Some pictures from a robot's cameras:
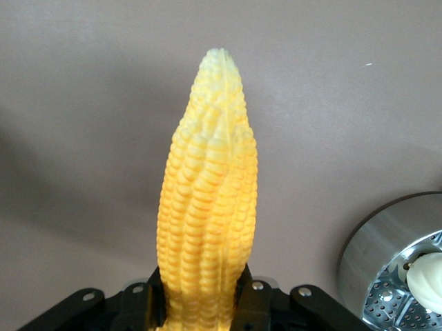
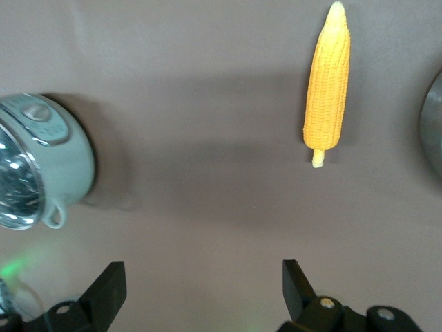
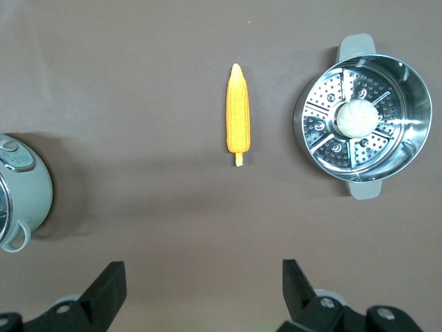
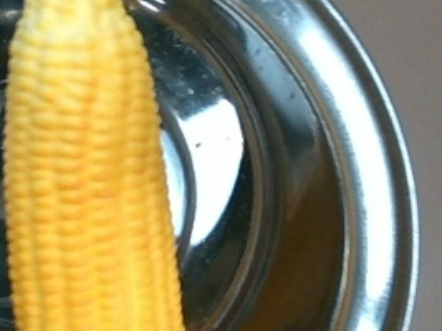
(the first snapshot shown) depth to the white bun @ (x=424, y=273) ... 338 millimeters
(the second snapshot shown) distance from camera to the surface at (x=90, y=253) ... 696 millimeters
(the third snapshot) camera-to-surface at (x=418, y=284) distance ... 620 millimeters
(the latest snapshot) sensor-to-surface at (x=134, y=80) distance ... 166 millimeters
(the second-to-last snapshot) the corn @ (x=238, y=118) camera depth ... 539 millimeters
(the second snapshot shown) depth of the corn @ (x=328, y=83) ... 332 millimeters
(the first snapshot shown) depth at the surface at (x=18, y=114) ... 350 millimeters
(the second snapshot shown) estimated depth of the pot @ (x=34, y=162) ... 430 millimeters
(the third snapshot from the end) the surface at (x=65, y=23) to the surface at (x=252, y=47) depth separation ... 89 millimeters
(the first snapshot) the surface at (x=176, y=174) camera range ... 105 millimeters
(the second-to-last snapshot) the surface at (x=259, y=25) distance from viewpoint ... 545 millimeters
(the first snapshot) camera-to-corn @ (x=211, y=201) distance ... 102 millimeters
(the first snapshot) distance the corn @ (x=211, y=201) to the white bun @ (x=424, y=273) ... 373 millimeters
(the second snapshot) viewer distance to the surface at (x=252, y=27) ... 374 millimeters
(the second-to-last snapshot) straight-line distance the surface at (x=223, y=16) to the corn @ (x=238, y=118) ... 213 millimeters
